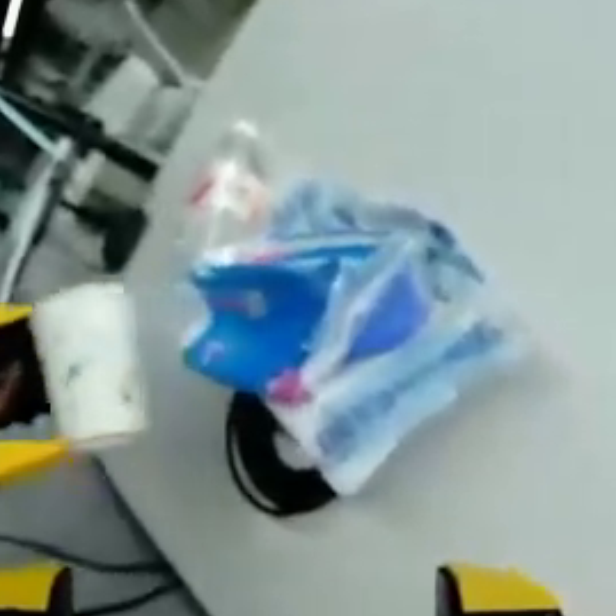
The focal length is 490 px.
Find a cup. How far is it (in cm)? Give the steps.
Pixel: (90, 362)
Edges: (74, 288), (113, 443)
Apparent span = sqrt((113 - 74)^2 + (443 - 288)^2) = 160 px
Physical span: about 8.6 cm
Distance from the camera = focal length * physical span / apparent span = 490 * 8.6 / 160 = 26.3 cm
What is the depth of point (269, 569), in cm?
25.7
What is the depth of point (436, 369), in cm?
18.3
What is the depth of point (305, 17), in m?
0.500
